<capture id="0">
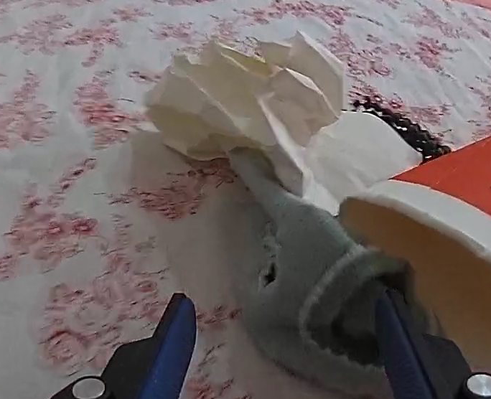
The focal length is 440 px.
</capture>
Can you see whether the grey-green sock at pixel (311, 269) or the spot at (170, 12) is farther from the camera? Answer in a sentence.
It would be the spot at (170, 12).

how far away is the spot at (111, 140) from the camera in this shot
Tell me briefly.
Roughly 0.213 m.

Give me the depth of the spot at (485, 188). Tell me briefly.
Close to 0.124 m.

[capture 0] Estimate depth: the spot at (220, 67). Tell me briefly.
Looks like 0.174 m.

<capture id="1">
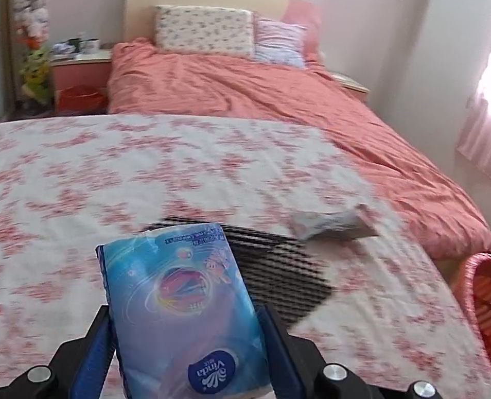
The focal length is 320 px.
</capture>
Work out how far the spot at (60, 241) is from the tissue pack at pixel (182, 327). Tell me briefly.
Around 0.174 m.

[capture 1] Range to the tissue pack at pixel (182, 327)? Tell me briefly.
Approximately 0.099 m.

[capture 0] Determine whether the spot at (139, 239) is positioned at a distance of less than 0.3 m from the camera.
Yes.

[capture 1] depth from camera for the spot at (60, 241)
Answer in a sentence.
That's 0.220 m.

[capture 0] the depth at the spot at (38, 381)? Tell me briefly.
0.129 m.

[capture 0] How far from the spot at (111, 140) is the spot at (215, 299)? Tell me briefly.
Somewhere around 0.101 m.

